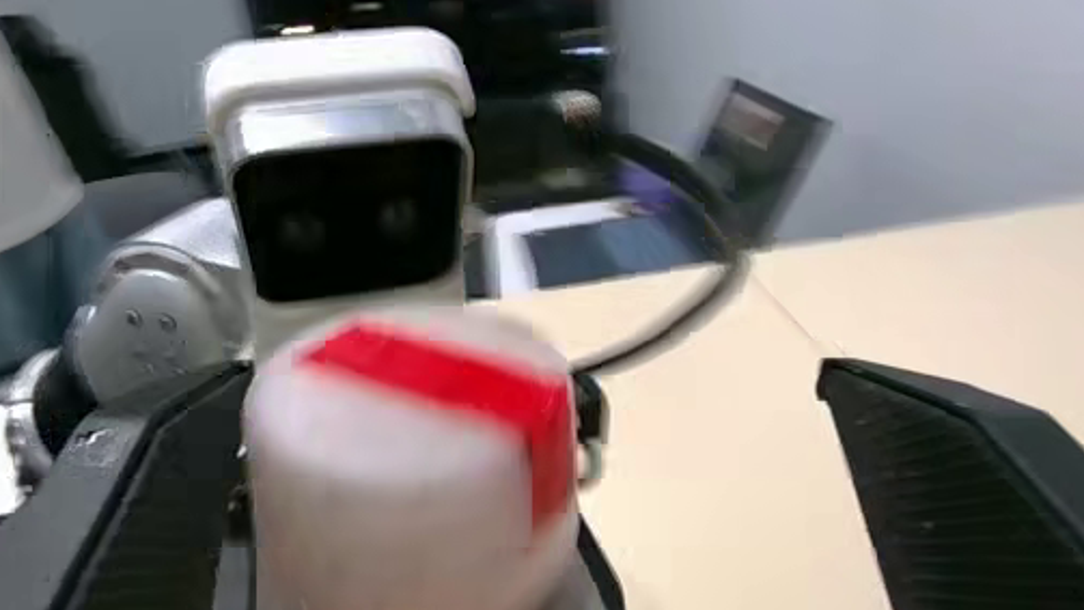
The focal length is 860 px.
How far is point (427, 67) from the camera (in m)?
0.143
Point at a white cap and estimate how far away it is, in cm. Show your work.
Location: (408, 434)
Edge pixels: (253, 495), (574, 458)
Span in pixels = sqrt((574 - 253)^2 + (495 - 458)^2) = 323 px
Physical span: about 3.7 cm
Distance = focal length * physical span / span in pixels = 860 * 3.7 / 323 = 9.9 cm
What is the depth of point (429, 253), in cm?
15.7
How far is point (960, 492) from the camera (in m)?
0.076
